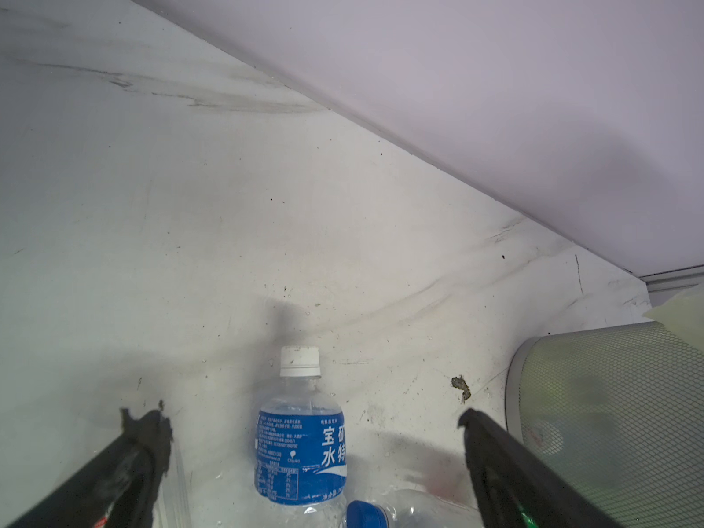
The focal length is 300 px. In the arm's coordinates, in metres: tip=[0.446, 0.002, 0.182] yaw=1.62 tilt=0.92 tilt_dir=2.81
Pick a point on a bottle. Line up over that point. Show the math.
Bottle: pixel (301, 441)
Where the gripper would land: (229, 401)
Gap right in the picture ≈ 0.036 m
Gap up in the picture ≈ -0.020 m
Picture right, in the arm's axes = (cos(yaw), sin(yaw)) = (cos(1.62), sin(1.62)) = (-0.049, 0.999)
Picture up, in the arm's axes = (-sin(yaw), cos(yaw)) = (-0.999, -0.049)
Move = gap right × picture right + gap up × picture up = 0.036 × (-0.049, 0.999) + (-0.020) × (-0.999, -0.049) = (0.018, 0.037) m
Target = tip + move = (0.446, 0.002) + (0.018, 0.037) = (0.464, 0.039) m
Length of the move = √(0.018² + 0.037²) = 0.041 m
Lined up before the move (within 0.02 m)? 0.041 ≥ 0.02, so no
